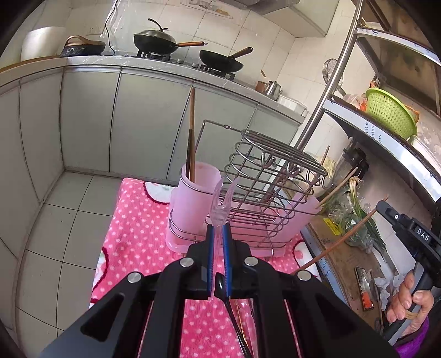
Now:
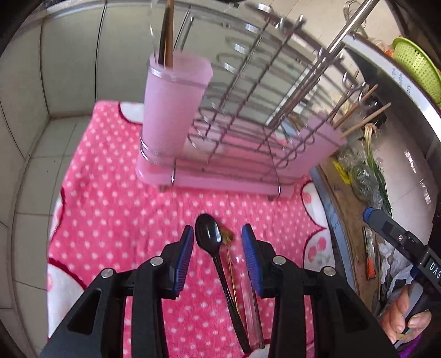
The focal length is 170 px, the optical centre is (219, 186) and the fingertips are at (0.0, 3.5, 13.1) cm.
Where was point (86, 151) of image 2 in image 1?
[122, 222]
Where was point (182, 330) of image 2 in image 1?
[202, 354]
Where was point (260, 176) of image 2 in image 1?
[257, 243]
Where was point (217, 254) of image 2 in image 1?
[227, 300]
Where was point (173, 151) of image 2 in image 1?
[194, 230]
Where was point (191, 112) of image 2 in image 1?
[207, 207]
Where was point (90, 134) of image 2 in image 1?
[123, 207]
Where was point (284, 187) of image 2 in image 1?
[276, 250]
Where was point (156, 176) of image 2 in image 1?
[180, 246]
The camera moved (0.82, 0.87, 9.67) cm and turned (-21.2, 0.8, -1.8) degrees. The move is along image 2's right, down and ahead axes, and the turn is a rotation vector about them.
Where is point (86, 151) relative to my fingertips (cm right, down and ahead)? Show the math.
In image 1: (122, 222)
Lens distortion: too large to triangulate
Depth by eye ≈ 19.8 cm
Right of the camera ≈ -20.4 cm
Down from the camera ≈ -5.4 cm
From the fingertips = (right, down, depth) - fingertips = (-20.4, -5.4, 19.8) - (0.0, 3.5, 13.1) = (-20.4, -8.9, 6.7) cm
Between the fingers? no
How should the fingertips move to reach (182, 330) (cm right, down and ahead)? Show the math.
In image 1: (202, 354)
Lens distortion: too large to triangulate
Depth by eye ≈ 14.7 cm
Right of the camera ≈ -4.4 cm
Down from the camera ≈ 17.3 cm
From the fingertips = (right, down, depth) - fingertips = (-4.4, 17.3, 14.7) - (0.0, 3.5, 13.1) = (-4.4, 13.8, 1.6) cm
Between the fingers? no
